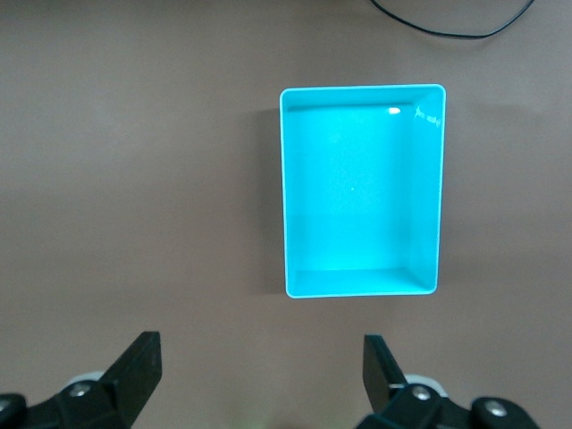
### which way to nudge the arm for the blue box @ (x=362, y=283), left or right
To grasp the blue box @ (x=362, y=283), the jaws have to slide right.

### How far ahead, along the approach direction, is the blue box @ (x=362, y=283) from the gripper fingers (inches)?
Measured along the approach axis, the fingertips are short of the blue box @ (x=362, y=283) by 16 in.

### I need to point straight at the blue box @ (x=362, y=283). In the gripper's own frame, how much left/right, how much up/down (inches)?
Aligning the claw with the blue box @ (x=362, y=283) in the tool frame takes 5 in to the right and 4 in down.

